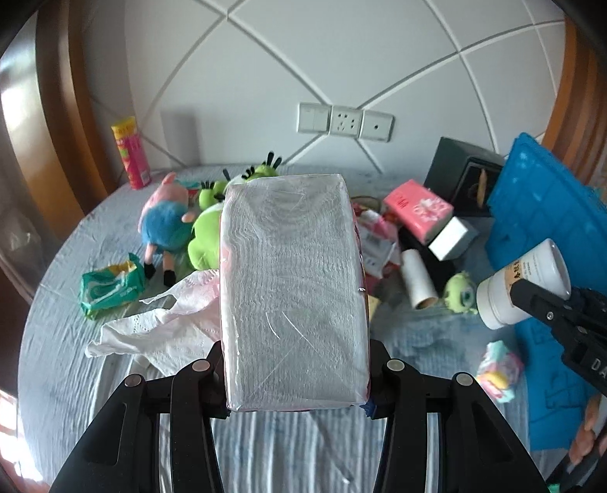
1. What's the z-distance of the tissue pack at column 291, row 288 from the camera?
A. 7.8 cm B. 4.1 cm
A
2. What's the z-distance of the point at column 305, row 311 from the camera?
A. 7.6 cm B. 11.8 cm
A
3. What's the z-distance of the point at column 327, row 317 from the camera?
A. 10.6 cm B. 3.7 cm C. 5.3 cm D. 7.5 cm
D
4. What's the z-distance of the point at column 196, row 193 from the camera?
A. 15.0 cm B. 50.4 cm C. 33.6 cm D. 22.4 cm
B
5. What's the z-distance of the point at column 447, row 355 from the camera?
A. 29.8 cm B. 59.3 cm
A
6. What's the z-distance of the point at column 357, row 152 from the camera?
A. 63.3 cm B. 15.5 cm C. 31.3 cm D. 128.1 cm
A
